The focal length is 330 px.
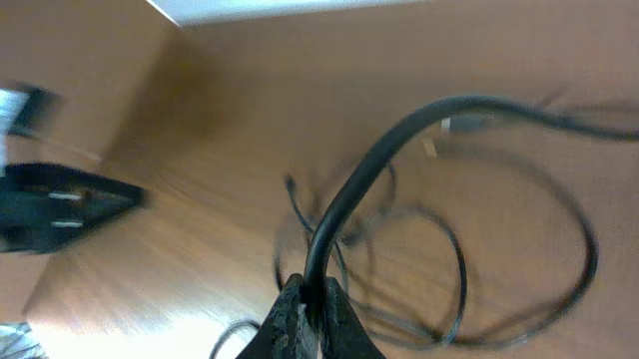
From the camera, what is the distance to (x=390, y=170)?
412mm

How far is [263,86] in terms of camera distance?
1.971 ft

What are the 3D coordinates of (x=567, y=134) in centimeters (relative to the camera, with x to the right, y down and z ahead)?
(25.5, -4.5, 32.6)

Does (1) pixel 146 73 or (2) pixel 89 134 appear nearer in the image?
(2) pixel 89 134

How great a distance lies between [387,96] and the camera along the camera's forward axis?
45.3 cm

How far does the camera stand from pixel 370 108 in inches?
18.14

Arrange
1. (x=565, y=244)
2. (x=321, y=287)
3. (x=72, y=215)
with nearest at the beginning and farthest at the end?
(x=321, y=287)
(x=72, y=215)
(x=565, y=244)

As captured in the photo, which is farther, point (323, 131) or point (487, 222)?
point (323, 131)

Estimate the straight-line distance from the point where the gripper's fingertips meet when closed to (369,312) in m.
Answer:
0.30

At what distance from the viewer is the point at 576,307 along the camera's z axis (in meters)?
0.28

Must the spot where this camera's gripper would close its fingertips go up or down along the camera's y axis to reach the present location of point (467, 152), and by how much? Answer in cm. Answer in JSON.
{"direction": "up", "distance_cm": 6.5}

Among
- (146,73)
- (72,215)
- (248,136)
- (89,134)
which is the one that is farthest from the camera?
(146,73)

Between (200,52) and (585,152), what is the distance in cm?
75.4

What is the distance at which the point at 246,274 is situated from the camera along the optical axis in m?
0.47

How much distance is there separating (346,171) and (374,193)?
0.06 m

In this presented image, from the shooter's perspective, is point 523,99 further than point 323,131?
No

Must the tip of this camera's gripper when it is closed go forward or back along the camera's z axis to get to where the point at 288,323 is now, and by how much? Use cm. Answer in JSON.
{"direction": "back", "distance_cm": 2.9}

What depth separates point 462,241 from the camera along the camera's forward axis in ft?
1.12

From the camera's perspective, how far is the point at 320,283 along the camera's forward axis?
93 millimetres

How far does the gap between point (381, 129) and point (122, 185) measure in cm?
31.1

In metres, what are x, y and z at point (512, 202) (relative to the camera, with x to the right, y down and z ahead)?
(0.201, 0.025, 0.330)

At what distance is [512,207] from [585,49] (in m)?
0.19

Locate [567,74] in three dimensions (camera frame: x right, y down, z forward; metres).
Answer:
(0.270, -0.112, 0.346)

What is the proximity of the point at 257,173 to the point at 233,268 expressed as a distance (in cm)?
15.3

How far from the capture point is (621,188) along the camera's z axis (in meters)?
0.29

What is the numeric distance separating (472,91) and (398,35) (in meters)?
0.15

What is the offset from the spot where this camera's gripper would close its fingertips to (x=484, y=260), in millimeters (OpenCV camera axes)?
(169, 48, 230)
